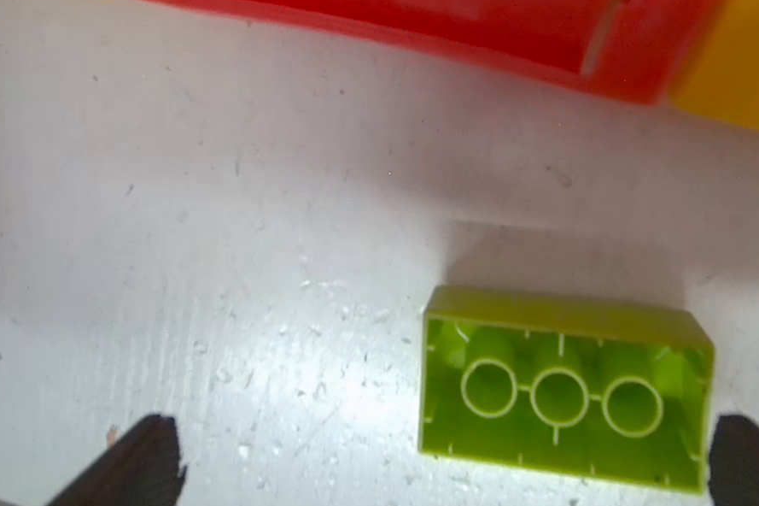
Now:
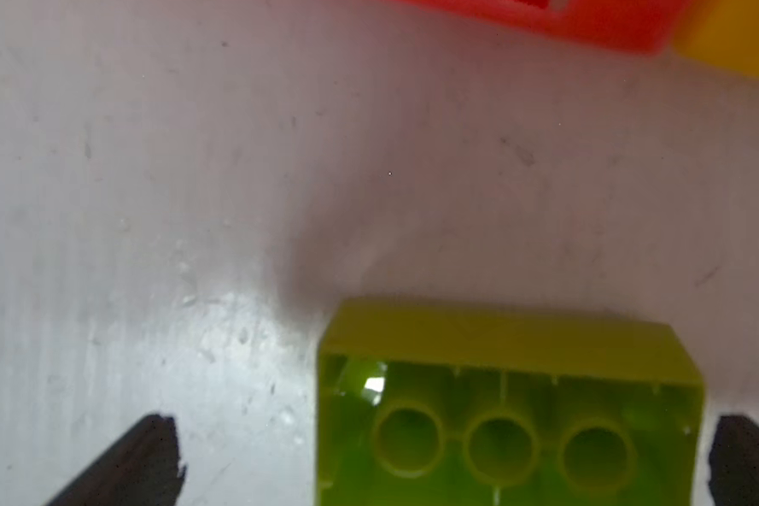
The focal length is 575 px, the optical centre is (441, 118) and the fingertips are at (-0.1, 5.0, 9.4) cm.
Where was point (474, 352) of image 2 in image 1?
[538, 320]
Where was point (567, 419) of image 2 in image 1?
[610, 375]
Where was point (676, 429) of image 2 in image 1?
[694, 384]
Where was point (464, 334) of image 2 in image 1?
[531, 307]
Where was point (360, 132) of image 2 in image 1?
[440, 159]
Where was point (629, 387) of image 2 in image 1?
[658, 350]
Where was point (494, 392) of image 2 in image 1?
[554, 352]
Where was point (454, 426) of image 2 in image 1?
[524, 378]
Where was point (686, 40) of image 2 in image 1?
[676, 96]
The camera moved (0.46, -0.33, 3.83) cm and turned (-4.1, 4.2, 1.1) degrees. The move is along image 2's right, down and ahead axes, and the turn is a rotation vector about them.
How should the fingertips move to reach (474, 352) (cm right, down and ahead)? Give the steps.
Same point in image 1: (538, 320)
Lens distortion: small
Without the rotation = (538, 320) rotated by (4.1, -4.2, -1.1) degrees = (497, 272)
Parallax in y = 272 - 352 = -80 px
Pixels from centre = 272 - 118 = 154 px
Depth = (focal length · move down - pixels from centre · move ahead) / parallax = (575 · (-0.33) - 154 · 3.83) / (-80) = (-189.75 - 589.82) / (-80) = -779.57 / (-80) = 9.7 cm
Right of the camera ≈ 0.6 cm
Down from the camera ≈ 3.7 cm
Offset = (right, down, depth) - fingertips = (0.6, 3.7, 9.7) - (-0.1, 5.0, 9.4) = (0.7, -1.3, 0.3) cm
If I closed now, would that point be between the fingertips? maybe
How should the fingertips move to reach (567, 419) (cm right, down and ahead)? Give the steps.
Same point in image 1: (610, 375)
Lens distortion: small
Without the rotation = (610, 375) rotated by (4.1, -4.2, -1.1) degrees = (565, 320)
Parallax in y = 320 - 419 = -99 px
Pixels from centre = 320 - 118 = 202 px
Depth = (focal length · move down - pixels from centre · move ahead) / parallax = (575 · (-0.33) - 202 · 3.83) / (-99) = (-189.75 - 773.66) / (-99) = -963.41 / (-99) = 9.7 cm
Right of the camera ≈ 2.1 cm
Down from the camera ≈ 4.8 cm
Offset = (right, down, depth) - fingertips = (2.1, 4.8, 9.7) - (-0.1, 5.0, 9.4) = (2.2, -0.2, 0.3) cm
If I closed now, would that point be between the fingertips? maybe
